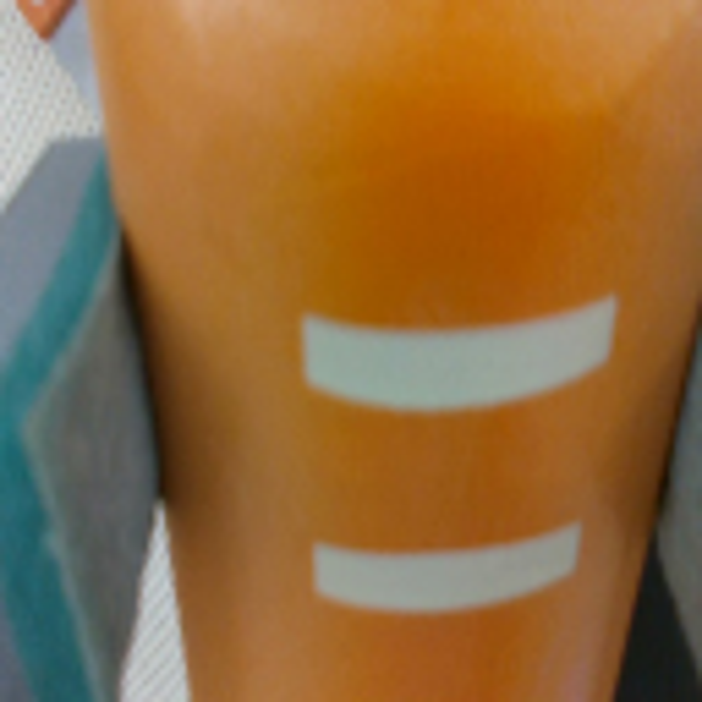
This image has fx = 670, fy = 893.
### The spot at <375, 128> is how far from the spot at <660, 655>?
1: 30 cm 2: 20 cm
2: 20 cm

### Depth of the spot at <660, 655> minus depth of the spot at <386, 139>?
1: 66 cm 2: 25 cm 3: 41 cm 4: 15 cm
4: 15 cm

### How far into the scene is the spot at <260, 30>, counting from the camera?
1: 32 cm 2: 5 cm 3: 9 cm 4: 17 cm
2: 5 cm

